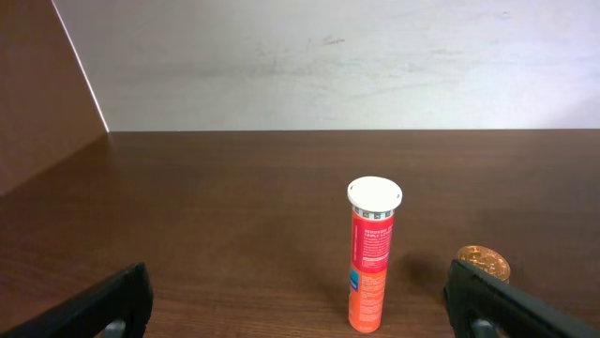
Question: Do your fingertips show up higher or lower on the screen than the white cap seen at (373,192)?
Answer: The fingertips are lower in the frame.

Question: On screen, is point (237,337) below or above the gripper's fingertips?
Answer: In the shot, point (237,337) is below the gripper's fingertips.

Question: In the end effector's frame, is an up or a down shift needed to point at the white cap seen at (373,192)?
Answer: Go down.

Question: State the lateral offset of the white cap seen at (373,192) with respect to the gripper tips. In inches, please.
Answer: Close to 1.8 inches to the right.

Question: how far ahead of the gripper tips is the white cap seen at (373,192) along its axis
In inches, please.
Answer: 3.6 inches forward.

